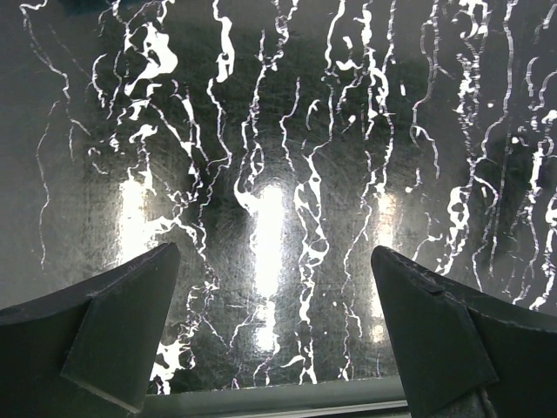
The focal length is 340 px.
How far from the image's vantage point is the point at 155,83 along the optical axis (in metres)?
0.270

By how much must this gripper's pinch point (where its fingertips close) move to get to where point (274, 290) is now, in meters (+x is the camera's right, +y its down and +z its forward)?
(-0.003, 0.052, 0.162)

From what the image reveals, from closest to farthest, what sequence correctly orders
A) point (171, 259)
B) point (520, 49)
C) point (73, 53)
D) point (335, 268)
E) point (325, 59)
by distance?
point (171, 259) → point (73, 53) → point (325, 59) → point (335, 268) → point (520, 49)

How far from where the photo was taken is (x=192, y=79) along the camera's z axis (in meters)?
0.276

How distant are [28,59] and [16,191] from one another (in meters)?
0.098

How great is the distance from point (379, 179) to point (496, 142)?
0.139m

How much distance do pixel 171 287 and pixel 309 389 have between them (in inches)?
9.84

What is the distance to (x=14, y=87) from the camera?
0.816 feet

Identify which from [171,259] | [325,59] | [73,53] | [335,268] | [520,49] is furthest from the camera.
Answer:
[520,49]

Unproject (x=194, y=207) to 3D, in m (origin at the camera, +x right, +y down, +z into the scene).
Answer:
(-0.072, -0.004, 0.287)

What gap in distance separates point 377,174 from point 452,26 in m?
0.162

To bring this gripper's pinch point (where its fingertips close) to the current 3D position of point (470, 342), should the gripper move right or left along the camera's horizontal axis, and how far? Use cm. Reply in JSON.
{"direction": "right", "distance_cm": 4.5}

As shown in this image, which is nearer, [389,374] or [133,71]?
[133,71]

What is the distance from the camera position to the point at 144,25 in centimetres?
26.4

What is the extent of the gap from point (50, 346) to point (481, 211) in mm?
388

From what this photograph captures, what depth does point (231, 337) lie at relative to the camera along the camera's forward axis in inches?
12.07

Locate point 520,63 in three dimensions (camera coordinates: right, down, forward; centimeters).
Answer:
(24.9, -15.4, 34.7)

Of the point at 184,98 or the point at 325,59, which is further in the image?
the point at 325,59

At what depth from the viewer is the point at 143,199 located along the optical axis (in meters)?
0.277

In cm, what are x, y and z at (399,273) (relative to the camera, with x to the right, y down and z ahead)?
(4.3, 2.2, 12.1)

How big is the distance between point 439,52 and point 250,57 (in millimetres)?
186

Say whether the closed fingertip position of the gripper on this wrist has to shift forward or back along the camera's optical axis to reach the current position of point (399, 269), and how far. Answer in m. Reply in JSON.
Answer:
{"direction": "back", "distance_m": 0.028}

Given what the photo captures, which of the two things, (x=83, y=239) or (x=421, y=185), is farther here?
(x=421, y=185)

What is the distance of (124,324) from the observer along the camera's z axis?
9.8 centimetres

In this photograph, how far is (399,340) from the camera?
12.0 centimetres

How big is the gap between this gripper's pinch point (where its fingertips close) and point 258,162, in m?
0.160

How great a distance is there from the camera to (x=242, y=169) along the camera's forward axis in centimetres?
29.3
